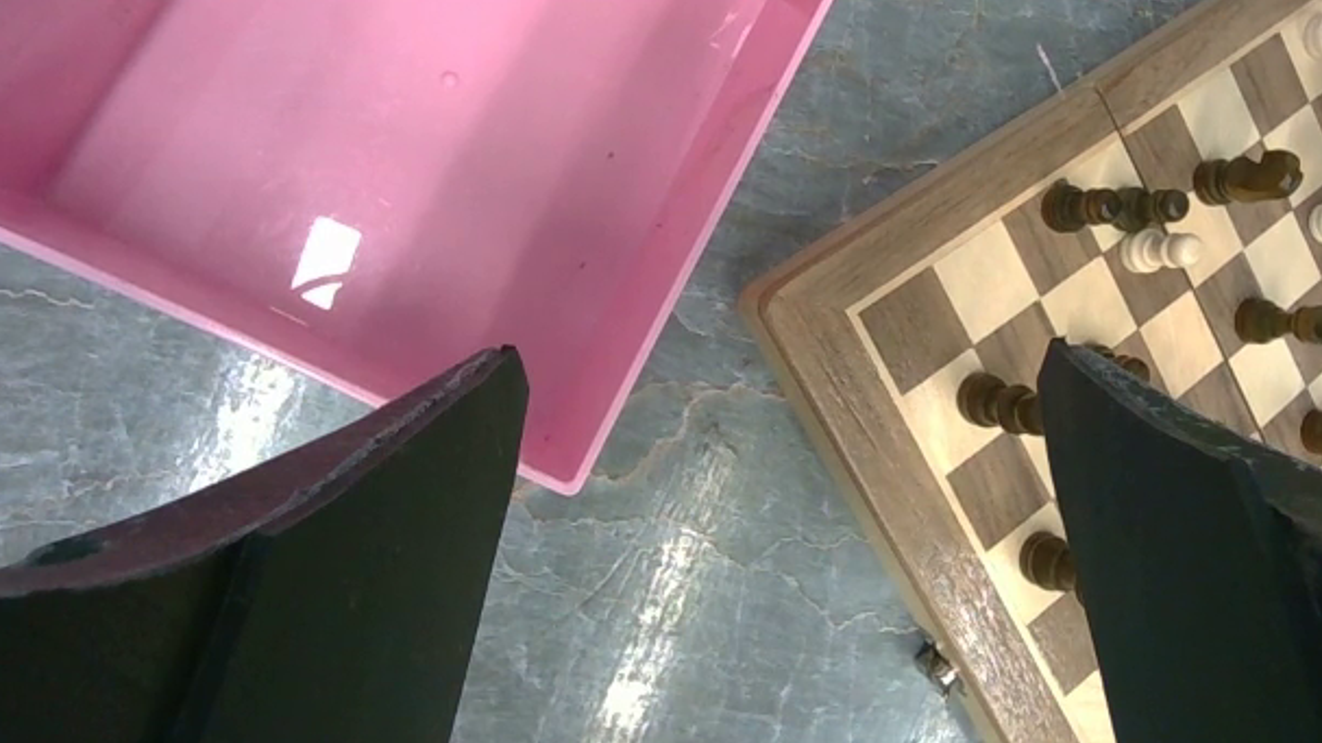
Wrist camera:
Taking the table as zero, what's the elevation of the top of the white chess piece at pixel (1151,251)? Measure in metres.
~0.053 m

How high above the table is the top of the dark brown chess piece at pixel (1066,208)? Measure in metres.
~0.053 m

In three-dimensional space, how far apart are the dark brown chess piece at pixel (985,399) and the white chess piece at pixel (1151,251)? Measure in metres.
~0.078 m

